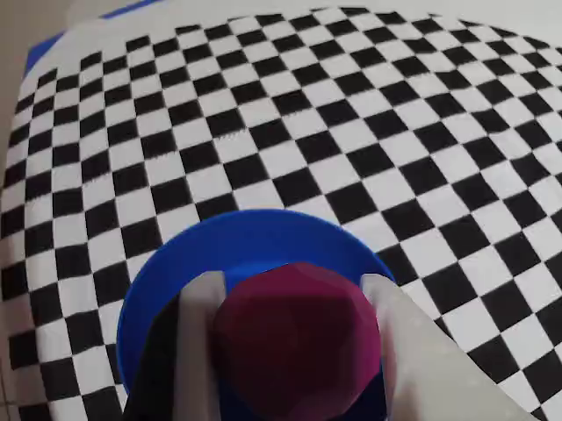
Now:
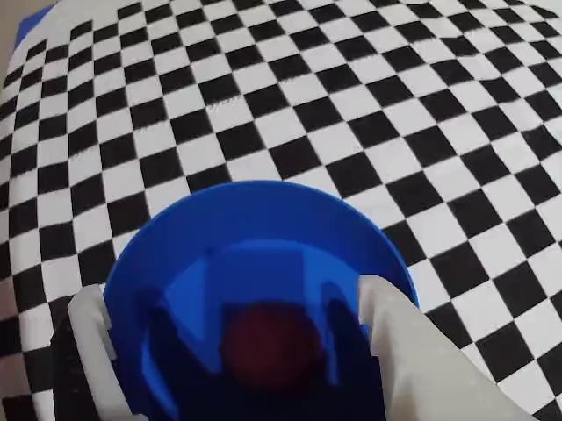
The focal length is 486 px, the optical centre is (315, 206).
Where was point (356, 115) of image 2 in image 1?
[354, 147]
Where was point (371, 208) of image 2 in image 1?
[367, 233]
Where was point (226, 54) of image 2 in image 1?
[232, 89]
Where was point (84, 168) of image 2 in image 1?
[98, 194]
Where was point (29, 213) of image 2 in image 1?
[45, 235]
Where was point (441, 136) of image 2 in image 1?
[433, 166]
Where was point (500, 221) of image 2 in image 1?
[488, 243]
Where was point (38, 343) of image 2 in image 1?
[54, 355]
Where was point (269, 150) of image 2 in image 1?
[272, 180]
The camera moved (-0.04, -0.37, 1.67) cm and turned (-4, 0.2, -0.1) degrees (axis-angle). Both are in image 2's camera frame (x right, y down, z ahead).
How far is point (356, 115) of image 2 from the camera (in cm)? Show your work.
In image 1: (354, 147)
Lens distortion: small
Corrected for the turn = (354, 147) rotated by (4, -0.2, 0.1) degrees = (353, 112)
Shift in x = 353 - 356 = -3 px, too small to triangulate
Estimated depth ≈ 23.6 cm
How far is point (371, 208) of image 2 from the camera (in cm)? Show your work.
In image 1: (367, 233)
Lens distortion: small
Corrected for the turn = (367, 233) rotated by (4, -0.2, 0.1) degrees = (365, 199)
Shift in y = 199 - 208 = -9 px, too small to triangulate
Estimated depth ≈ 20.6 cm
